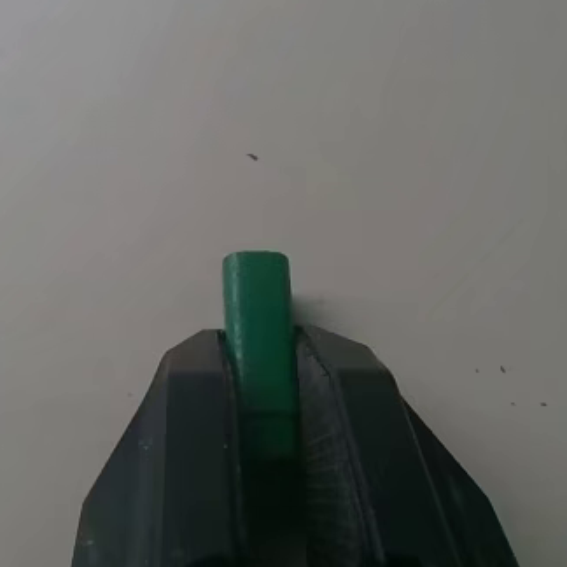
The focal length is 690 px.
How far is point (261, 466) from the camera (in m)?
0.089
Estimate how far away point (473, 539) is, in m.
0.063
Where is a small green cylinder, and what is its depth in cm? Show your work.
Pixel: (254, 275)
Edge pixels: (255, 253), (266, 459)
Span in pixels = sqrt((266 - 255)^2 + (459 - 253)^2) = 206 px
True span: about 2.8 cm
Distance = focal length * true span / span in pixels = 690 * 2.8 / 206 = 9.4 cm
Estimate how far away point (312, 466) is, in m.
0.081
